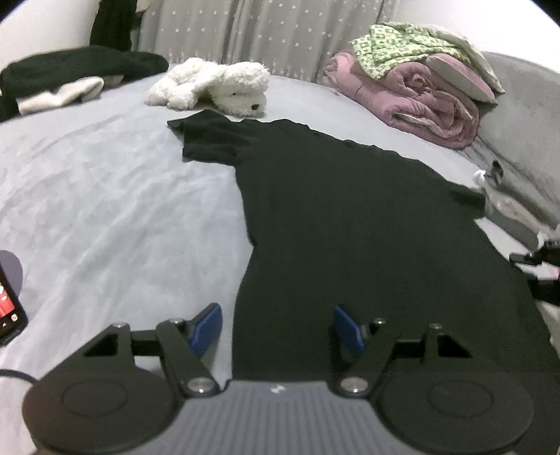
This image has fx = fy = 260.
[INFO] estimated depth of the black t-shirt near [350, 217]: 27.6 cm
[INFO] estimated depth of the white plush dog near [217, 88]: 44.1 cm
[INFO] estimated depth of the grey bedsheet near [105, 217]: 19.1 cm
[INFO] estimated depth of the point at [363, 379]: 6.2 cm
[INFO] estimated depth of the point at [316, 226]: 24.7 cm
